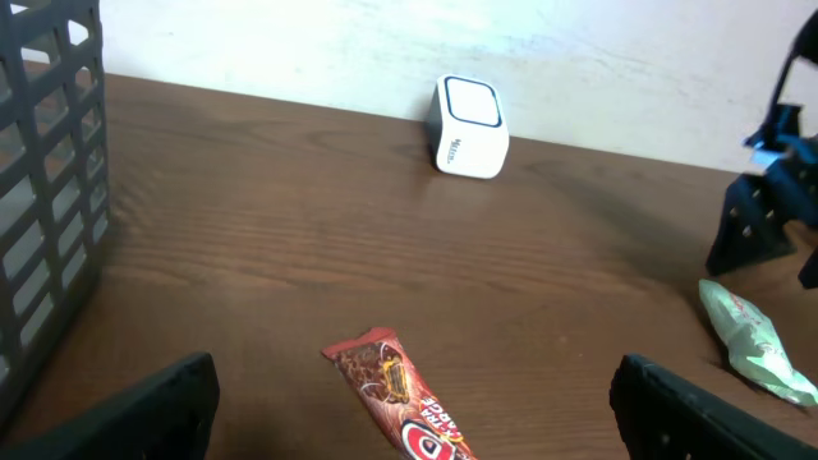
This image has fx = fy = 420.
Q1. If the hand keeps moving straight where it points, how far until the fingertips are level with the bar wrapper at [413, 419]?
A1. approximately 106 mm

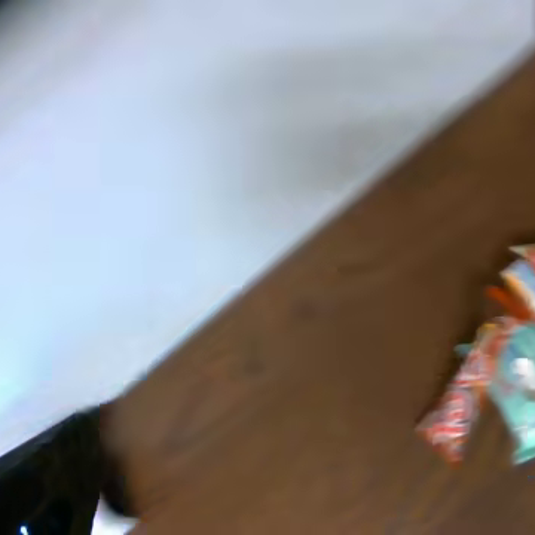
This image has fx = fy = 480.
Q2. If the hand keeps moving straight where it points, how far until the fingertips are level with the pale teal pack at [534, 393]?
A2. approximately 297 mm

